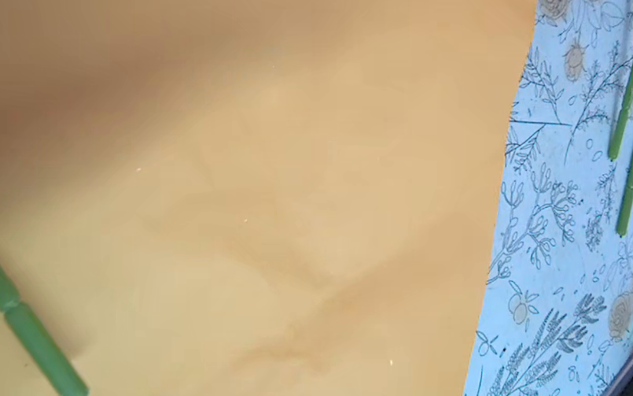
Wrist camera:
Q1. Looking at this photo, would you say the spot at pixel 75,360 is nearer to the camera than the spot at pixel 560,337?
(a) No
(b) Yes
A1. (b) Yes

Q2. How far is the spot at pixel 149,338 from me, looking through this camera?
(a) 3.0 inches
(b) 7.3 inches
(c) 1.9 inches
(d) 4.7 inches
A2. (b) 7.3 inches

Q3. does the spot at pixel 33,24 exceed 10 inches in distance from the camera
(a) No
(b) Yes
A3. (a) No

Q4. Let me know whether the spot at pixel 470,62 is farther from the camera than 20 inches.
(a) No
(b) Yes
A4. (a) No

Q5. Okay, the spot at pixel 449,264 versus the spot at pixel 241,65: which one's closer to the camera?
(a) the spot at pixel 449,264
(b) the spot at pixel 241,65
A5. (b) the spot at pixel 241,65

